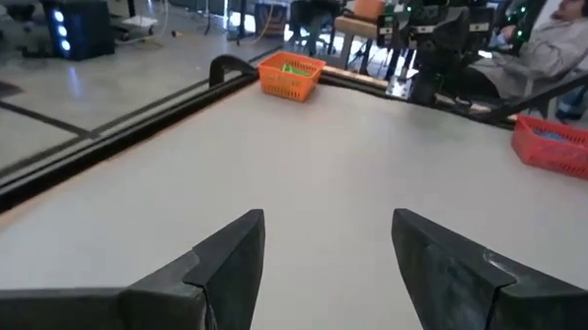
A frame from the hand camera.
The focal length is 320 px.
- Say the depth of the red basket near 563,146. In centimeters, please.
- Close to 52.0 cm.
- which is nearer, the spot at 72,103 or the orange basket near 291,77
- Pretty sure it's the orange basket near 291,77.
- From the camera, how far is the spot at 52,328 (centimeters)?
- Estimated at 3.7 cm.
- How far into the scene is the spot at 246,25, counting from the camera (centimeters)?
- 460.9 cm.
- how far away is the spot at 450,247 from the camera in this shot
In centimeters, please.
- 7.4 cm or so.
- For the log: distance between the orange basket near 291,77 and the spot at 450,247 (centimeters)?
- That's roughly 58.0 cm.
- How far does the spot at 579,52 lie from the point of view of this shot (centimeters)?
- The depth is 171.7 cm.
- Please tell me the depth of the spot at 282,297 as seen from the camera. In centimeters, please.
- Somewhere near 27.1 cm.
